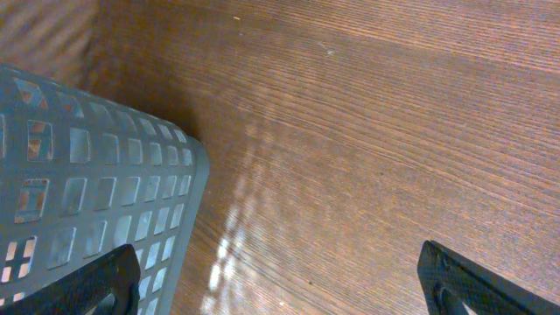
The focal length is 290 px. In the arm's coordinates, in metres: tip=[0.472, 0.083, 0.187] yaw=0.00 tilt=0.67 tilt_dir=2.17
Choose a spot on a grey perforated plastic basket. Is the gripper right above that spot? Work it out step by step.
Grey perforated plastic basket: at (103, 166)
Going straight down, the gripper lands at: (362, 209)
Error right in the picture ≈ -0.153 m
Error up in the picture ≈ 0.035 m
Picture right, in the arm's axes = (cos(yaw), sin(yaw)) = (cos(0.00), sin(0.00)) = (1.000, 0.000)
Picture up, in the arm's axes = (-sin(yaw), cos(yaw)) = (0.000, 1.000)
Move = error right × picture right + error up × picture up = -0.153 × (1.000, 0.000) + 0.035 × (0.000, 1.000) = (-0.153, 0.035) m
Target = tip + move = (0.472, 0.083) + (-0.153, 0.035) = (0.319, 0.118) m
Length of the move = √((-0.153)² + 0.035²) = 0.157 m
Lined up (within 0.02 m)? 0.157 ≥ 0.02, so no
